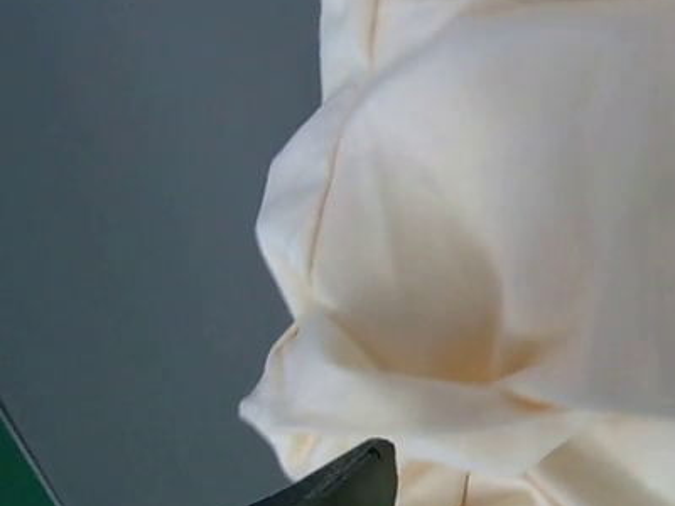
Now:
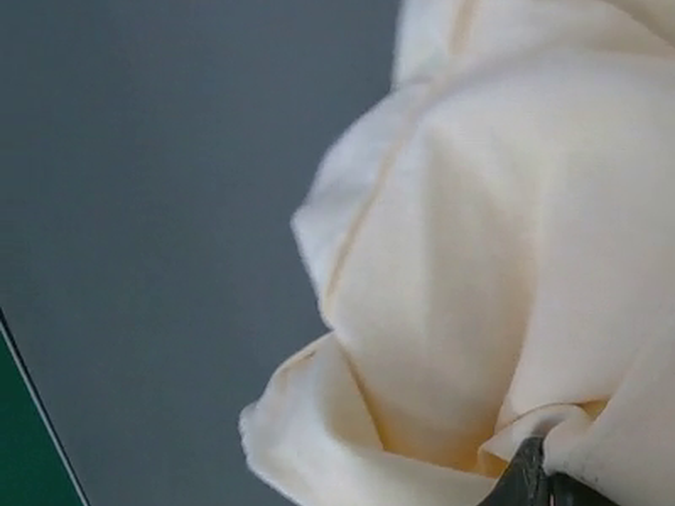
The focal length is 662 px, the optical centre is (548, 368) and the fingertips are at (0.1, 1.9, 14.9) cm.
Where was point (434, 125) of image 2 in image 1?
[366, 116]
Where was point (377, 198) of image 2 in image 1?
[332, 184]
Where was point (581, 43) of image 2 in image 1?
[462, 19]
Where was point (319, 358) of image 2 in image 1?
[308, 328]
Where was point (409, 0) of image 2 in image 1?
[326, 30]
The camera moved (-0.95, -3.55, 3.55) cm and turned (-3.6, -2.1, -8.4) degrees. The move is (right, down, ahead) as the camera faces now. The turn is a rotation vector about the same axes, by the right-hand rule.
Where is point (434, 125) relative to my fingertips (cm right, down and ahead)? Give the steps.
Same point in image 1: (366, 116)
Lens distortion: small
Corrected for the turn = (366, 116) rotated by (3.6, 2.1, 8.4) degrees = (430, 47)
Parallax in y = 47 - 125 = -78 px
Pixels from centre = 47 - 368 = -321 px
Depth = (focal length · move down - pixels from centre · move ahead) / parallax = (662 · (-3.55) - (-321) · 3.55) / (-78) = (-2350.1 - (-1139.55)) / (-78) = -1210.55 / (-78) = 15.5 cm
Right of the camera = (x - centre x) · depth / focal length = (434 - 548) · 15.5 / 662 = -2.7 cm
Down from the camera = (y - centre y) · depth / focal length = (125 - 368) · 15.5 / 662 = -5.7 cm
From the fingertips = (right, down, depth) - fingertips = (-2.7, -5.7, 15.5) - (0.1, 1.9, 14.9) = (-2.8, -7.6, 0.6) cm
If I closed now, would that point be between the fingertips? no
